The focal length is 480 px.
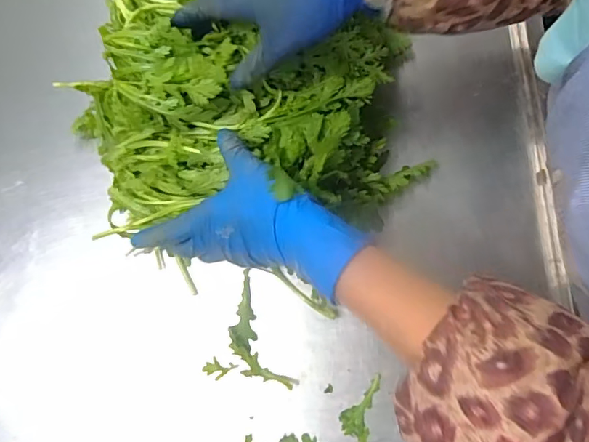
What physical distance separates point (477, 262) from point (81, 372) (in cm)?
39.7

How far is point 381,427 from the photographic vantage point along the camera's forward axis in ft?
1.485

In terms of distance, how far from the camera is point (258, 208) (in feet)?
1.077

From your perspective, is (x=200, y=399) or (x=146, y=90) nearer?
(x=146, y=90)

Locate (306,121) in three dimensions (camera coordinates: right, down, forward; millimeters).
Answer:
(10, -86, 399)

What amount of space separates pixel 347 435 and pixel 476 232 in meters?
0.226

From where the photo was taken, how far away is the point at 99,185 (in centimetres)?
51.1

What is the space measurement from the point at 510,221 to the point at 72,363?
453 millimetres

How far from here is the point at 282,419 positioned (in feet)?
1.521

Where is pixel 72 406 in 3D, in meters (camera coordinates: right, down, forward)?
(-0.207, 0.169, 0.490)

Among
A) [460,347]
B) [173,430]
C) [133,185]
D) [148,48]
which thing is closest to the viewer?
[460,347]

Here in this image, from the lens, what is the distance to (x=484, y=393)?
0.805ft

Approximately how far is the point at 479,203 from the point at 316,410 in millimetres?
256

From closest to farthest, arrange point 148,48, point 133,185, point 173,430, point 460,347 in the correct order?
point 460,347
point 148,48
point 133,185
point 173,430

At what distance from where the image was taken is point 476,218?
0.485 meters

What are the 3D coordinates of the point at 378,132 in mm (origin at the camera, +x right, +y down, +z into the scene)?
(87, -94, 487)

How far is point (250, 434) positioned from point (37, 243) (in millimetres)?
283

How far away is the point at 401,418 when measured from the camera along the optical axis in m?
0.281

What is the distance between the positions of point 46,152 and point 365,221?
345mm

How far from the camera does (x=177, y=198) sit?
1.342ft

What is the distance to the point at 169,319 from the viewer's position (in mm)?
488

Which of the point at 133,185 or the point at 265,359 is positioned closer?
the point at 133,185

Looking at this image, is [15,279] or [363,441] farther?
[15,279]
